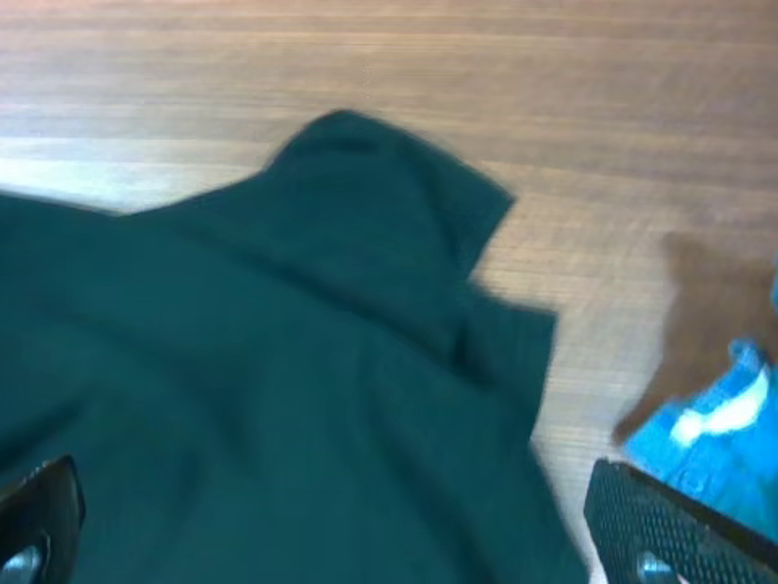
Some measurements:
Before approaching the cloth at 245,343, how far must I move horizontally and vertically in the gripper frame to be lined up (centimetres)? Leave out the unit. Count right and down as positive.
-5.1, 6.1

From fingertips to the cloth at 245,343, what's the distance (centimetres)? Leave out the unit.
17.4

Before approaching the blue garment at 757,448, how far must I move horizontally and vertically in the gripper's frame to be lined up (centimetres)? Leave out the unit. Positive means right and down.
17.3, 8.1

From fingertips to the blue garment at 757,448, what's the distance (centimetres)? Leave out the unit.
21.6

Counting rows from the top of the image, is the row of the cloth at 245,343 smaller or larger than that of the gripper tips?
smaller

